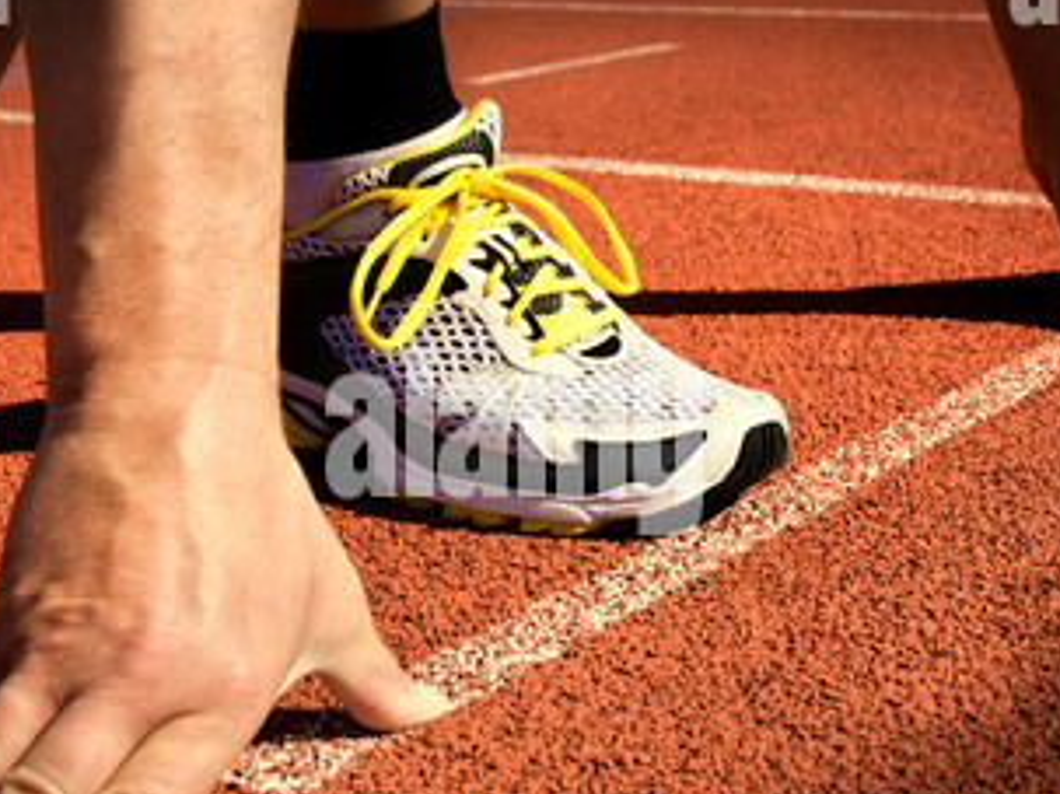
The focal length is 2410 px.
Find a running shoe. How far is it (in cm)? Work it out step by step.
Pixel: (495, 351)
Edges: (288, 215), (725, 505)
Span in pixels = √((725 - 288)² + (505 - 215)²) = 524 px
Physical span ≈ 23.0 cm
Distance = focal length × physical span / span in pixels = 2410 × 23.0 / 524 = 105.8 cm
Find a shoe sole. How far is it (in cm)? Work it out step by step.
Pixel: (634, 526)
Edges: (299, 452), (785, 459)
Span in pixels = √((785 - 299)² + (459 - 452)²) = 486 px
Physical span ≈ 20.7 cm
Distance = focal length × physical span / span in pixels = 2410 × 20.7 / 486 = 102.6 cm
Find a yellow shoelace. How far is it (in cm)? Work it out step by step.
Pixel: (467, 225)
Edges: (288, 236), (631, 260)
Span in pixels = √((631 - 288)² + (260 - 236)²) = 344 px
Physical span ≈ 15.3 cm
Distance = focal length × physical span / span in pixels = 2410 × 15.3 / 344 = 107.2 cm
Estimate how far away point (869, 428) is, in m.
1.113
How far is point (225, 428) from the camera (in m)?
0.831
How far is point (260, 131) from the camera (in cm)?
84.2
